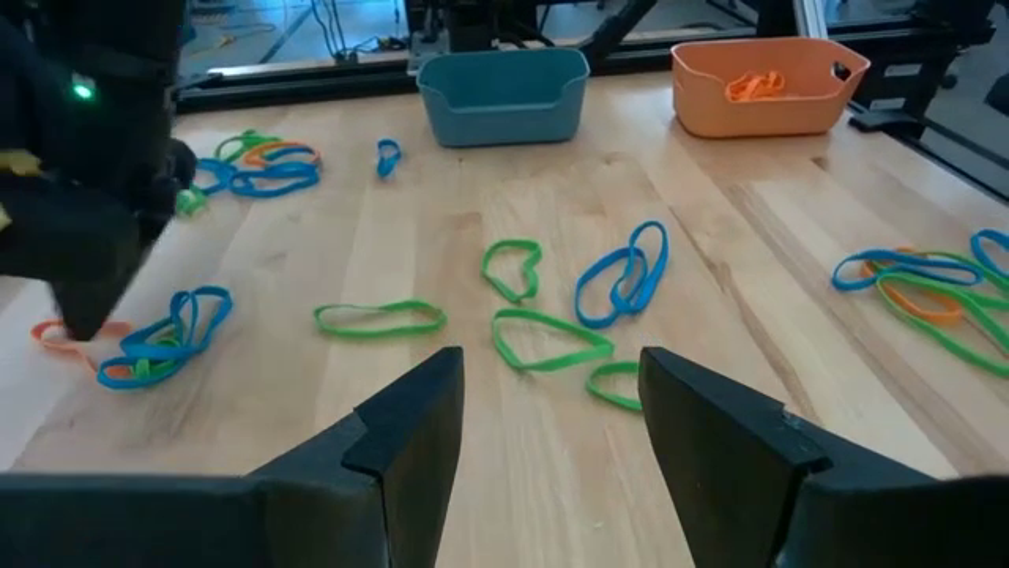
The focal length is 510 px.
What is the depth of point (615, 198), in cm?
39.7
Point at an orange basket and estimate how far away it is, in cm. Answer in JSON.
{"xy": [804, 111], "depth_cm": 44.1}
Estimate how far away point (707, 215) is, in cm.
37.2
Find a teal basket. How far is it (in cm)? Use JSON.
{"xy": [502, 95], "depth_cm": 52.9}
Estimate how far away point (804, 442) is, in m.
0.066
